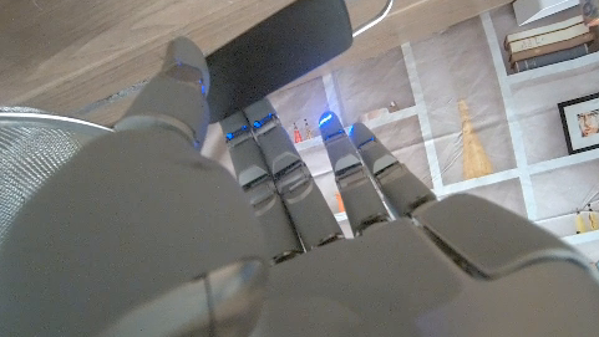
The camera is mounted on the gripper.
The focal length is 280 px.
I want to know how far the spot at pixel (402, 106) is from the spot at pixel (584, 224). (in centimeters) About 40.3cm, straight-line.
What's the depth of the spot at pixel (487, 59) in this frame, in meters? 0.520m.
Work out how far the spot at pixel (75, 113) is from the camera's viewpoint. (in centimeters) It's roughly 41.4cm from the lens.
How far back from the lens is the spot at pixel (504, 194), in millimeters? The spot at pixel (504, 194) sits about 516mm away.
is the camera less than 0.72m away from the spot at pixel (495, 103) yes
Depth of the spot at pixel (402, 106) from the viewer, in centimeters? It's roughly 56.0cm from the lens.
